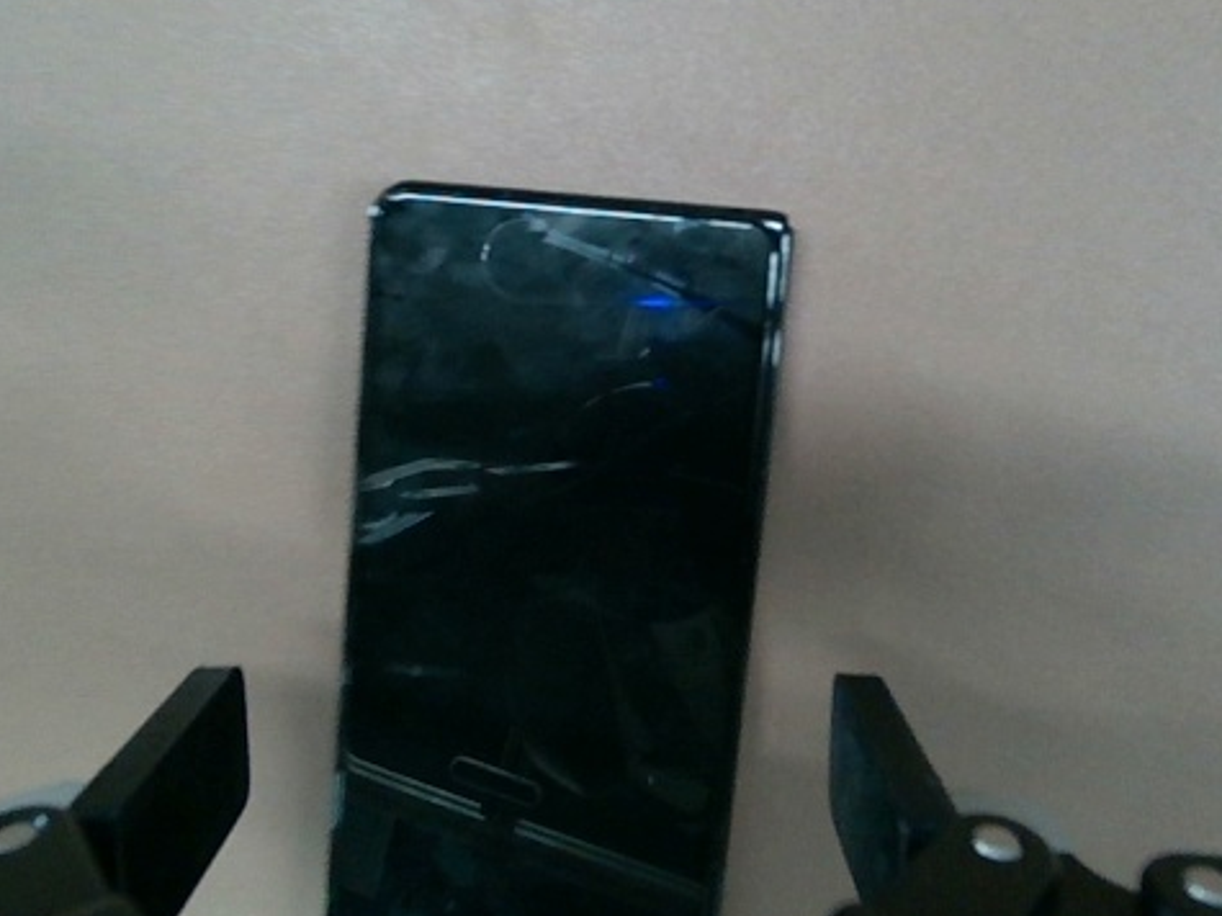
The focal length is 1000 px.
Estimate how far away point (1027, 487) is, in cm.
17.7
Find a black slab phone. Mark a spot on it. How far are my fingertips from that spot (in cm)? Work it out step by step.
Where the fingertips would meet: at (548, 698), depth: about 16.4 cm
Black slab phone: at (569, 364), depth: about 17.5 cm
Forward = object depth - fingertip depth = 17.5 - 16.4 = 1.1 cm
Right of the fingertips: about 0.3 cm
Down from the fingertips: about -5.5 cm
Straight-line distance = sqrt(forward^2 + right^2 + down^2) = sqrt(1.1^2 + 0.3^2 + (-5.5)^2) = 5.6 cm
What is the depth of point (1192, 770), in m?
0.181
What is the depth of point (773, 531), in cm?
18.1
